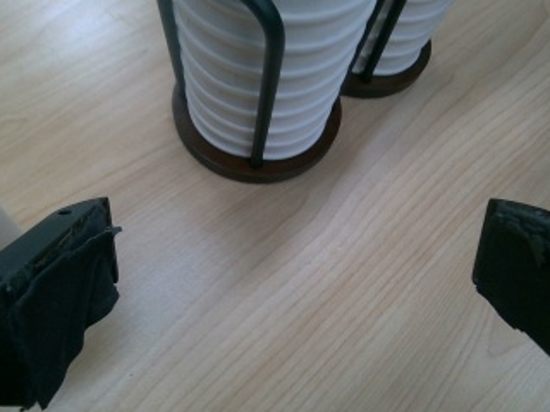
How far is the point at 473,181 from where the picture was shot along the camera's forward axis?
0.248m

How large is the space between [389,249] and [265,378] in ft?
0.327

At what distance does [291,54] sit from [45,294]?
0.390 ft

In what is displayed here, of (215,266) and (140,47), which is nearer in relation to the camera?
(215,266)

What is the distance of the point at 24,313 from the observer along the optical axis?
0.193 feet

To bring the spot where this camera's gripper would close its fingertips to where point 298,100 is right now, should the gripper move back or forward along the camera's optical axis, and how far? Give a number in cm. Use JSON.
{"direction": "forward", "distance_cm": 6.1}

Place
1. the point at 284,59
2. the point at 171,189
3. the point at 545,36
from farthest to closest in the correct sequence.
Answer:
1. the point at 545,36
2. the point at 171,189
3. the point at 284,59

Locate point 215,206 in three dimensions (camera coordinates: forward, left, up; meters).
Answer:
(0.216, 0.035, -0.001)

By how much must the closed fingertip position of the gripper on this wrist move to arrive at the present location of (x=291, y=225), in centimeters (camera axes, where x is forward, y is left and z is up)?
(10.6, -0.5, -0.9)

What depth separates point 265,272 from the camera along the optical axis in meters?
0.204

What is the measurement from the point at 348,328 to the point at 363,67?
16.5cm

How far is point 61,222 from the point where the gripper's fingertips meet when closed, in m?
0.061

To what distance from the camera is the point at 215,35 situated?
0.139m

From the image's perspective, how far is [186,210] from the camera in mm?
212

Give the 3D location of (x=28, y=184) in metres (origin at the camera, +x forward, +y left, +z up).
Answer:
(0.206, 0.142, 0.012)

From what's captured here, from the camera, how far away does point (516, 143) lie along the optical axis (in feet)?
0.871

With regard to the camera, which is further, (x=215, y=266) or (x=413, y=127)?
(x=413, y=127)

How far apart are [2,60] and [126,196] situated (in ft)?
0.444

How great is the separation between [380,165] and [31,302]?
0.710ft

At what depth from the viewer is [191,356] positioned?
18.2 centimetres

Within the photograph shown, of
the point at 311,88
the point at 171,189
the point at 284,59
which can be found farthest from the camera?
the point at 171,189

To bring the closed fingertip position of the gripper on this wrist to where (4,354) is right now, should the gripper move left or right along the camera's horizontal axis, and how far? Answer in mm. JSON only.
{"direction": "left", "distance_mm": 48}

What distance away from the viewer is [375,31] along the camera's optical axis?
22.2cm

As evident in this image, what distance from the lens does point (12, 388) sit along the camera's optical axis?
6.0 cm

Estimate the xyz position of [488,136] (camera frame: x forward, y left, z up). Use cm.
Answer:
(26.5, -14.8, 4.8)

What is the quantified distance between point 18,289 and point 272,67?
10.5cm

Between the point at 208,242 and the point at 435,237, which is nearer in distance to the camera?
the point at 208,242
